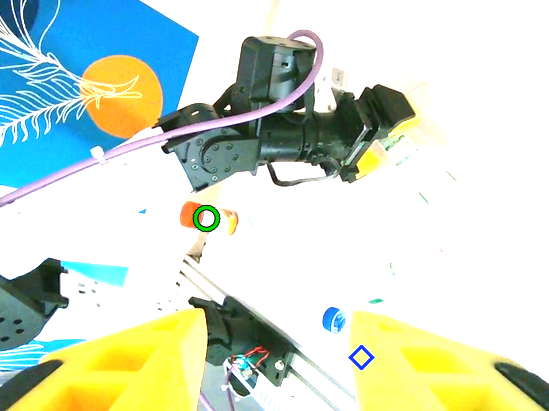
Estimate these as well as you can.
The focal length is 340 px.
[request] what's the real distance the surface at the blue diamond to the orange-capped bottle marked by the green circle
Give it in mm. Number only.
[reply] 586
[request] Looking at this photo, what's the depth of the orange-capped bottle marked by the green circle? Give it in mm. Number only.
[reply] 648
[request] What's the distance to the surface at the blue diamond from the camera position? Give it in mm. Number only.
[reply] 82
